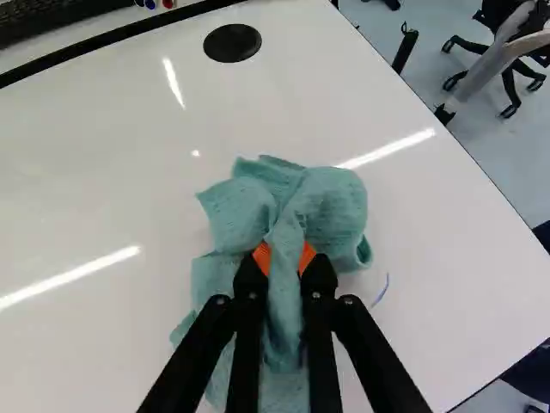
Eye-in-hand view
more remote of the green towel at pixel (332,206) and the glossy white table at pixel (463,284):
the glossy white table
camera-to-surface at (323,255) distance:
0.13 m
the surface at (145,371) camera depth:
0.17 m
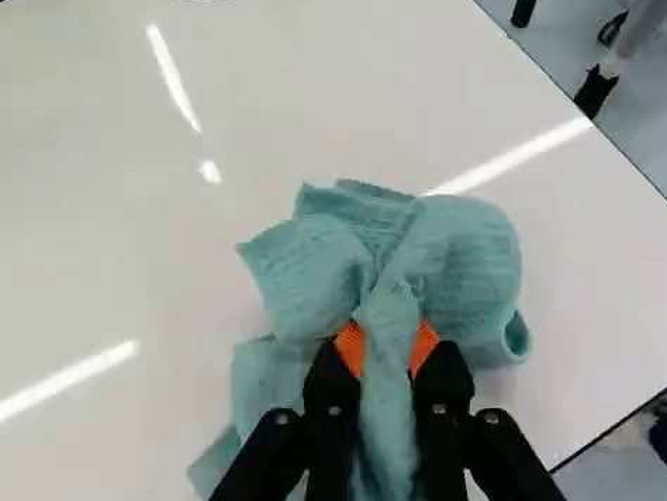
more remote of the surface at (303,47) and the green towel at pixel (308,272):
the surface at (303,47)
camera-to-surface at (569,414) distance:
0.17 m
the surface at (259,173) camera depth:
0.26 m
